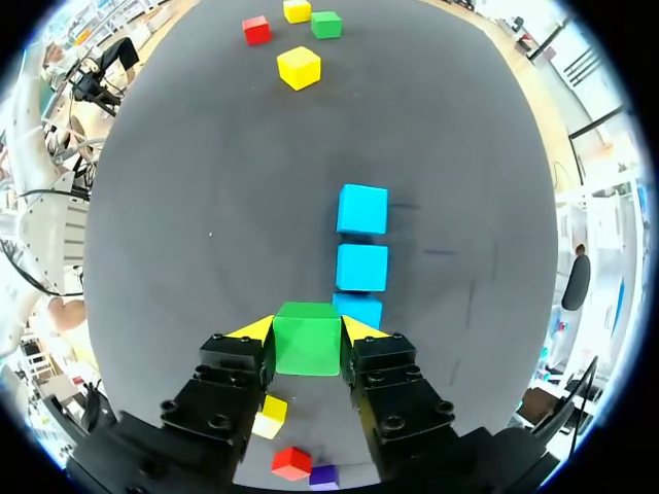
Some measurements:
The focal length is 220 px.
Operator: Ranking the objects by how close they appear to the image's bottom edge, closest first, does the blue cube near 362,205 rank above the yellow cube near 299,64?
Robot: Yes.
Operator: If someone denied that the green cube near 307,326 is farther from the camera than the yellow cube near 299,64, would they be right or wrong?
Robot: Right.
